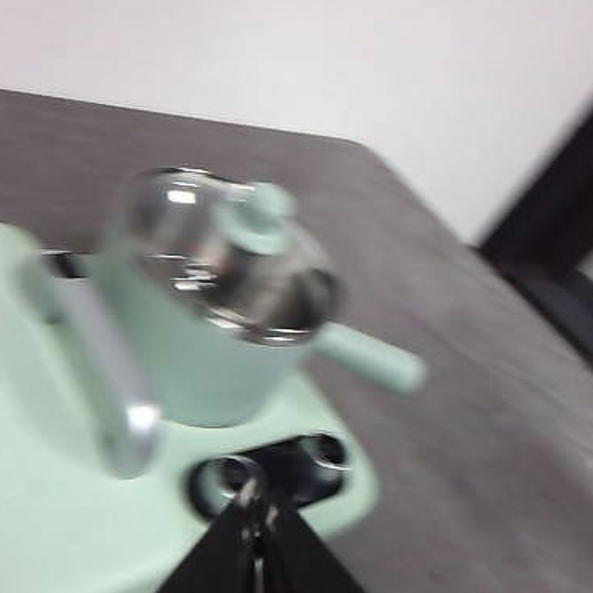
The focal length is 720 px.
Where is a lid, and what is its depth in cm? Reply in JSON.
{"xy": [222, 243], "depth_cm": 44.5}
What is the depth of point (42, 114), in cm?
76.0
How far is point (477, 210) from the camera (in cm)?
159.2
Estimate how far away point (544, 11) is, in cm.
118.6
